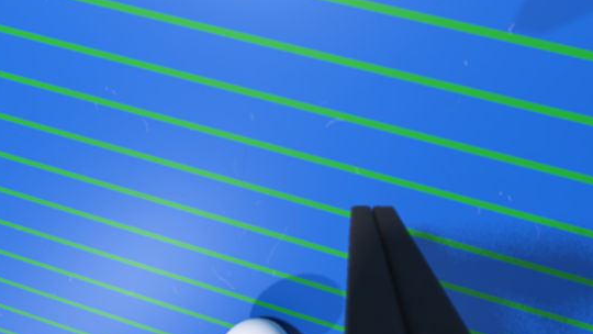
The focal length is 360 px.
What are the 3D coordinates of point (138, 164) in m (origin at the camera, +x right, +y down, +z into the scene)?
(-0.079, -0.001, 0.181)

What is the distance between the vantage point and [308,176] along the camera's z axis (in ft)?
0.541

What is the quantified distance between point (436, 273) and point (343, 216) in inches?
2.04

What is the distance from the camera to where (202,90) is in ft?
0.528

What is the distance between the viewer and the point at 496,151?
144mm

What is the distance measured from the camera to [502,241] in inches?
6.18

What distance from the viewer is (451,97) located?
0.141 meters

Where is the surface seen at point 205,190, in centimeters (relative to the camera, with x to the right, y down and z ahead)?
(-4.5, 1.2, 17.8)

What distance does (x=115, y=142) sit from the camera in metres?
0.179

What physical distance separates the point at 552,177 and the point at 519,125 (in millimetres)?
26

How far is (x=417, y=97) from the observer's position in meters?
0.144

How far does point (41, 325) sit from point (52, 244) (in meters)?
0.069

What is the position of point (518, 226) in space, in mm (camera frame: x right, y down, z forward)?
(97, 26, 153)

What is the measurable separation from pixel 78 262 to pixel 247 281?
0.338 feet

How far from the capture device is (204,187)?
7.00 inches

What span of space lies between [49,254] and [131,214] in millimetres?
66

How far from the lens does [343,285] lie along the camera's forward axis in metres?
0.181

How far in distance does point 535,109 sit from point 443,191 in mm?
48
